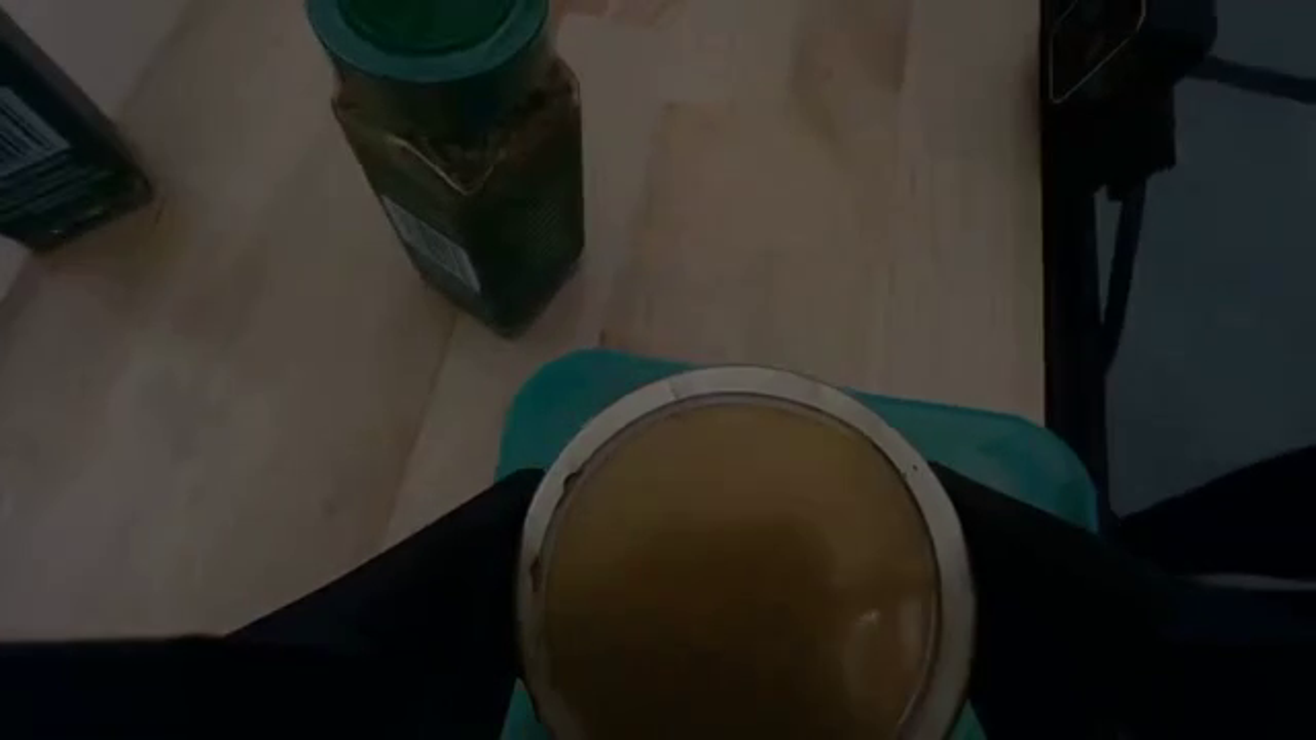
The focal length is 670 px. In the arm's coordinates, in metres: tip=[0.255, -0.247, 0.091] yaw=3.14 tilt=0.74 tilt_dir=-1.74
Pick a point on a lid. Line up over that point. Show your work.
Lid: at (747, 595)
Going straight down, the gripper lands at: (723, 491)
Offset right in the picture ≈ -0.003 m
Offset up in the picture ≈ -0.018 m
Picture right, in the arm's axes = (cos(yaw), sin(yaw)) = (cos(3.14), sin(3.14)) = (-1.000, 0.002)
Picture up, in the arm's axes = (-sin(yaw), cos(yaw)) = (-0.002, -1.000)
Move = offset right × picture right + offset up × picture up = -0.003 × (-1.000, 0.002) + (-0.018) × (-0.002, -1.000) = (0.003, 0.018) m
Target = tip + move = (0.255, -0.247) + (0.003, 0.018) = (0.258, -0.229) m
Length of the move = √(0.003² + 0.018²) = 0.018 m
Lined up already (within 0.02 m)? 0.018 < 0.02, so yes
